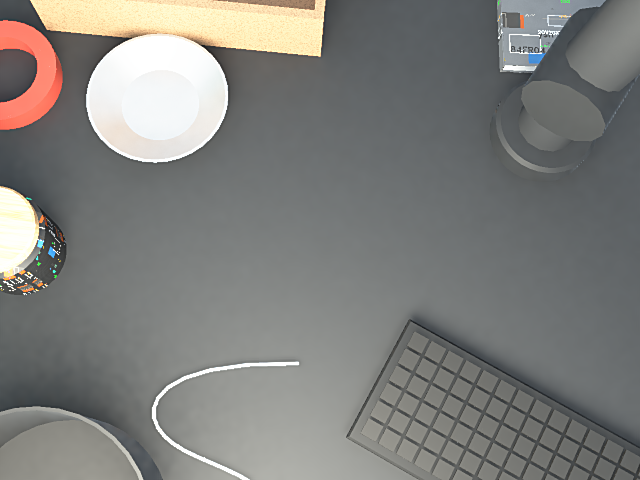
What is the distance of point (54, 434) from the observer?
737 mm

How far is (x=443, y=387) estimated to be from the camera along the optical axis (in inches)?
29.55

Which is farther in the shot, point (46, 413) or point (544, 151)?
point (544, 151)

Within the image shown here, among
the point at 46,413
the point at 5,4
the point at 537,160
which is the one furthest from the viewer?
the point at 5,4

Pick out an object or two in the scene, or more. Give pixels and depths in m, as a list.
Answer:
- plate (157, 97): 0.833 m

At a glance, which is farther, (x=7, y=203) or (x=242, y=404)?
(x=242, y=404)

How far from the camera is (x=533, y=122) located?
771mm

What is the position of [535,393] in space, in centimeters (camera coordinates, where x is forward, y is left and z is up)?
(75.5, -20.8, -14.8)

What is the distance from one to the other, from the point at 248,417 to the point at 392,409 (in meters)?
0.139

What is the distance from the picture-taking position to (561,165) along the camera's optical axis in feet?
2.615

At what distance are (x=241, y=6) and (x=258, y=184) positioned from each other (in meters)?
0.180

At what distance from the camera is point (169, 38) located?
2.729 feet

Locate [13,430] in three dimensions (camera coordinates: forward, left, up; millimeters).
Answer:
(711, 279, -173)

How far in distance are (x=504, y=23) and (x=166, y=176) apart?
1.327ft

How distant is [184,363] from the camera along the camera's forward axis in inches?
30.06

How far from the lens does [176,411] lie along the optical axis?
0.751m

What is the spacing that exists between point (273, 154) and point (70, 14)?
0.258m

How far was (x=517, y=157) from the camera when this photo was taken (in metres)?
0.799
